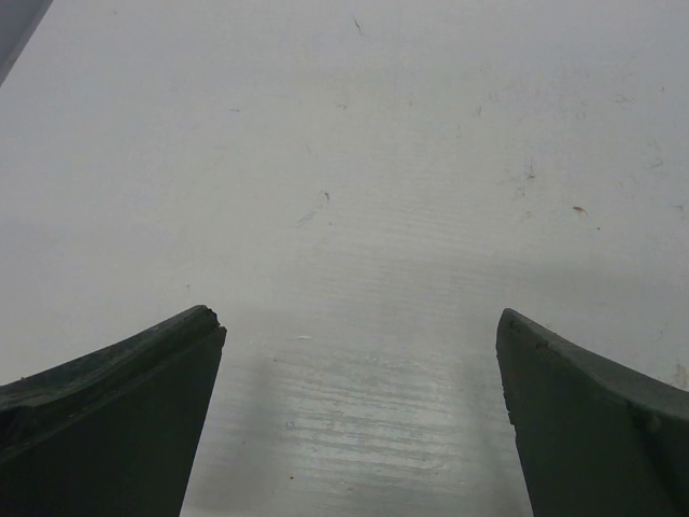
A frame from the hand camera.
Operator: i need the depth for pixel <595, 343>
Robot: ~179 mm
Operator: What is the distance between the camera and pixel <411, 376>?
Robot: ~180 mm
Operator: Let me know the depth of pixel <37, 165>.
Robot: ~241 mm
Operator: Which is closer: pixel <427, 430>, pixel <468, 259>?
Robot: Pixel <427, 430>
